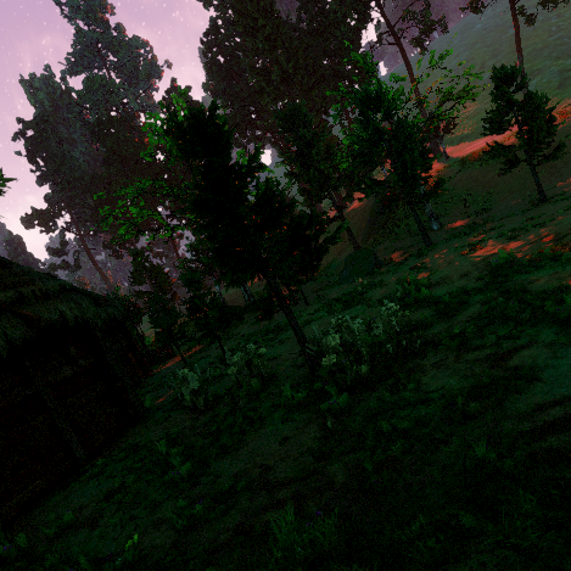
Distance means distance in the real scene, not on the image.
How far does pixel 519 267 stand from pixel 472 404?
5985mm

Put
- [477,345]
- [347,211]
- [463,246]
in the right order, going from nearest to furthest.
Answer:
1. [477,345]
2. [463,246]
3. [347,211]

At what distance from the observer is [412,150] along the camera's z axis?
763 inches

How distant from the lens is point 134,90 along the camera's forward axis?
262ft

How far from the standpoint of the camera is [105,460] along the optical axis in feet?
26.6

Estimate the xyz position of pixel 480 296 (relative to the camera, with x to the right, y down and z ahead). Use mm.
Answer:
(4298, 266, 8418)

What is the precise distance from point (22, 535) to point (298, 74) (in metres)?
53.7

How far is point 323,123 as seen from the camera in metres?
54.3

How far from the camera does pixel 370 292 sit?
15681 mm

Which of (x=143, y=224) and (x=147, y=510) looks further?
(x=143, y=224)

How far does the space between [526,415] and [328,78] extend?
5097cm

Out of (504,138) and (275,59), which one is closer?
(504,138)

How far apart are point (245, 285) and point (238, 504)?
22.8 metres

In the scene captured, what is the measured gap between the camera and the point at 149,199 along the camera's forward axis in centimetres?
5905

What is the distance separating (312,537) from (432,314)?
22.1ft

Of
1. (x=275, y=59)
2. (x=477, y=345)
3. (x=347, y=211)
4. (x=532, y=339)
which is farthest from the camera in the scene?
(x=275, y=59)

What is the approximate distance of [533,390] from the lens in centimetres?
417

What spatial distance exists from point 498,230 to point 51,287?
51.7ft

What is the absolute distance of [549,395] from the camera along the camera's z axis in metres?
3.94

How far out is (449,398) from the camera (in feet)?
15.5

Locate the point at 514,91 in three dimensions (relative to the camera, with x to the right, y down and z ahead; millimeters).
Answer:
(10160, -8486, 17486)

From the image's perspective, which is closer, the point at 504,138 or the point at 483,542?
the point at 483,542

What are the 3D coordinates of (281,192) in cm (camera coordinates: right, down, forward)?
(-6, -197, 860)
